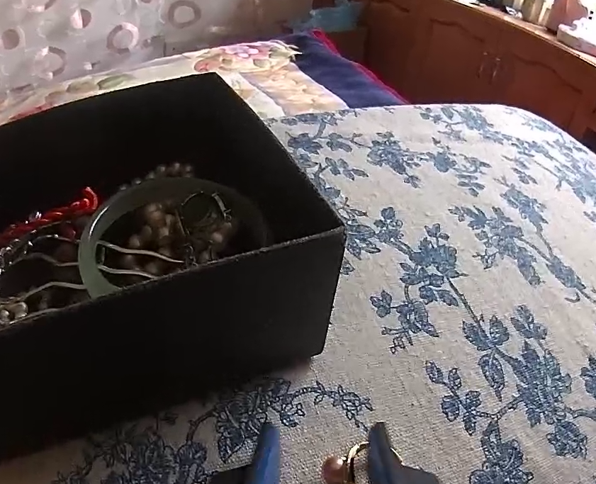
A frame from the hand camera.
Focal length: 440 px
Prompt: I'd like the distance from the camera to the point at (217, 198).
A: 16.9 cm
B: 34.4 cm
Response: A: 16.9 cm

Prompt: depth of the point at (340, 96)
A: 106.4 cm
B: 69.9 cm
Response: A: 106.4 cm

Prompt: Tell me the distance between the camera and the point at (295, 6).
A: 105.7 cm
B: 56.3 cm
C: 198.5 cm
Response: C: 198.5 cm

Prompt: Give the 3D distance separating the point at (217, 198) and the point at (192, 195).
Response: 1.1 cm

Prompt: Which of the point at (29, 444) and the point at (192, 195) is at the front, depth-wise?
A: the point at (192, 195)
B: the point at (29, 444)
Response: B: the point at (29, 444)

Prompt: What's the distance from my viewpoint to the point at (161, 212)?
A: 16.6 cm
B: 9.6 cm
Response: A: 16.6 cm

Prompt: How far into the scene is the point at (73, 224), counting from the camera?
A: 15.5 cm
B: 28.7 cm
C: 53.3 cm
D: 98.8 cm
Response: A: 15.5 cm

